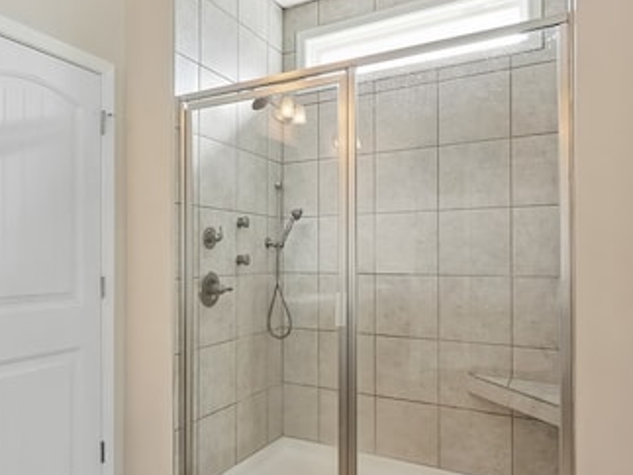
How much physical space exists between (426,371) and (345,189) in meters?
1.07

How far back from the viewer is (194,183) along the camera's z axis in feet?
7.54

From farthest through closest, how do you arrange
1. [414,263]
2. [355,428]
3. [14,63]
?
1. [414,263]
2. [355,428]
3. [14,63]

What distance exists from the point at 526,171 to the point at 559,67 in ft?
1.87

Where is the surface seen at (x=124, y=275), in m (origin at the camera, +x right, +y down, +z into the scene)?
(-0.91, 0.18, 2.27)

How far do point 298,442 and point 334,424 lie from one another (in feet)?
1.08

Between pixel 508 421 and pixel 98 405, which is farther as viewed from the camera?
pixel 508 421

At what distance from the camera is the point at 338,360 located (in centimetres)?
212

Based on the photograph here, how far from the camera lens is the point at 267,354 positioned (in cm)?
261

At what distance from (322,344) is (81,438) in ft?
3.82

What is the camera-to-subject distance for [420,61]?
7.21 feet

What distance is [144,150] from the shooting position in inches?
88.4

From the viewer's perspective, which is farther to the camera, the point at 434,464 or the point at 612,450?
the point at 434,464

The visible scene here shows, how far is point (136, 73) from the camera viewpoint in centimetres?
226

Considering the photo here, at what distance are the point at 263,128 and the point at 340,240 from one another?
69 centimetres

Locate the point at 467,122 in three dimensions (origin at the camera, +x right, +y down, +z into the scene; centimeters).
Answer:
(65, -52, 245)

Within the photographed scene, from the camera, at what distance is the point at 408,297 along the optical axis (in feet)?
8.35

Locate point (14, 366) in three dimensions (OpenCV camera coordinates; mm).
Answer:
(-1137, 482, 1760)

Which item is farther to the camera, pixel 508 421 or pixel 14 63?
pixel 508 421

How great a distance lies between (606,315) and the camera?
143 cm

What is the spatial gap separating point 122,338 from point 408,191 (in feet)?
4.91

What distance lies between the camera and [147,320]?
223cm

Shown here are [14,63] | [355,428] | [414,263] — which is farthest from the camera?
[414,263]
